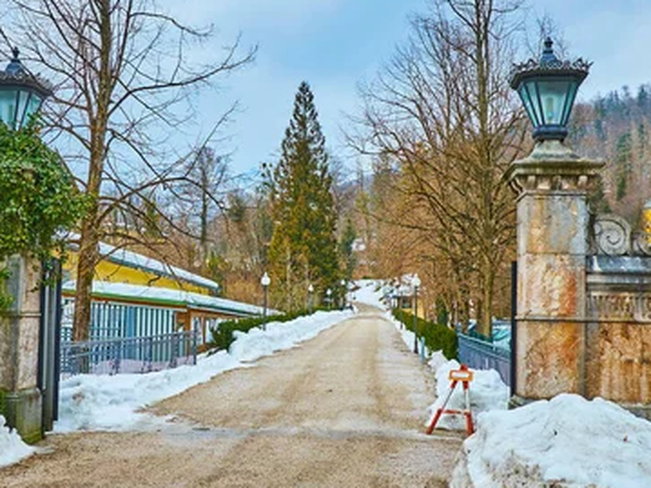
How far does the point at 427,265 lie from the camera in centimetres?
2686

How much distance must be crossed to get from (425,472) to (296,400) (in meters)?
5.78

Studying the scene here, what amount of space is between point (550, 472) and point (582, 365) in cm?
405

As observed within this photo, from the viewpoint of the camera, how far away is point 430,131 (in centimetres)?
1817

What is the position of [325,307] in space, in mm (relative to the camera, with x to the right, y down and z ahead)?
(-44, 6334, 66642)

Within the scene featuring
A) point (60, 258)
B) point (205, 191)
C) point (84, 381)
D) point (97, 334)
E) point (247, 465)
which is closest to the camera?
point (247, 465)

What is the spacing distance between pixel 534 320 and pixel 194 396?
7.41m

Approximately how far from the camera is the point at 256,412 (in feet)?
36.2

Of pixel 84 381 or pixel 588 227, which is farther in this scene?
pixel 84 381

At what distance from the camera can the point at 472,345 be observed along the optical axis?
14.9 metres

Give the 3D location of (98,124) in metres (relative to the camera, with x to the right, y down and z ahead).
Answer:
(-4.75, -2.50, 13.81)

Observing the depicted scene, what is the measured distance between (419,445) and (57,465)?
14.3ft

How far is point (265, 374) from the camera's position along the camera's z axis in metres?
17.2

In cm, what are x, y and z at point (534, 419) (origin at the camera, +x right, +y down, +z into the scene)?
(167, 142, 545)

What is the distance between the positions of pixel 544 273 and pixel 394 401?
5.51 meters

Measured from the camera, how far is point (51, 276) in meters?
8.81

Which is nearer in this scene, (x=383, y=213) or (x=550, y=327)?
(x=550, y=327)

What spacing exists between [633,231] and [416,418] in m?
4.50

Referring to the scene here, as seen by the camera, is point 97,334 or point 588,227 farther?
point 97,334

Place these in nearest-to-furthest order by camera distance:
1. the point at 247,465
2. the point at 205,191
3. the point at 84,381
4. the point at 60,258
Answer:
the point at 247,465
the point at 60,258
the point at 84,381
the point at 205,191

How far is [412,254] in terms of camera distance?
76.4ft

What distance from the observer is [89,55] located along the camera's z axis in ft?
48.2

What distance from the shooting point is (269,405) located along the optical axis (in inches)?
468
